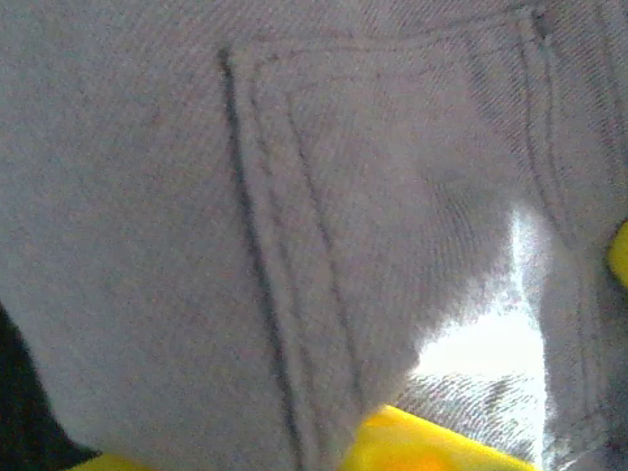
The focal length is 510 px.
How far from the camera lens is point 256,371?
6.4 centimetres

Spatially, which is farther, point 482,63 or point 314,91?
point 482,63

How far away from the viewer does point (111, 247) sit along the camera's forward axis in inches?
2.59

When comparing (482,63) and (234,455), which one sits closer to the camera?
(234,455)

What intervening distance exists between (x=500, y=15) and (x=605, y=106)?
0.050 metres

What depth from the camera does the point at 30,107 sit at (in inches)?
2.61

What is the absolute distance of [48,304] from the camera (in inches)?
2.69

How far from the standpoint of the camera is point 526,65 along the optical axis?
13.8 centimetres

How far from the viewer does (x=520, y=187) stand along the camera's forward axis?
0.447ft

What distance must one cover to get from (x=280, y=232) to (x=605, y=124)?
5.17 inches

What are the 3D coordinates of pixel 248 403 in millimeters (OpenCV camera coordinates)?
(-8, 21, 63)

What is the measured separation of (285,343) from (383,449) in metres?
0.020

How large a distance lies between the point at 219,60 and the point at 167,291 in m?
0.032

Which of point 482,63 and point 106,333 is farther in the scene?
point 482,63

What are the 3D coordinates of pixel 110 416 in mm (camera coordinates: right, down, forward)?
(-27, 24, 66)

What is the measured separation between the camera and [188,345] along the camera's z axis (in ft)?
0.212

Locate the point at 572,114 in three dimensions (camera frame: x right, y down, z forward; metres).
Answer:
(0.074, -0.035, 0.150)

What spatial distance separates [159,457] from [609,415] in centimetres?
14.9

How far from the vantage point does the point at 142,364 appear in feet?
0.213

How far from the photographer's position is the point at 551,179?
0.478ft

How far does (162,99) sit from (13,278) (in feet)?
0.109
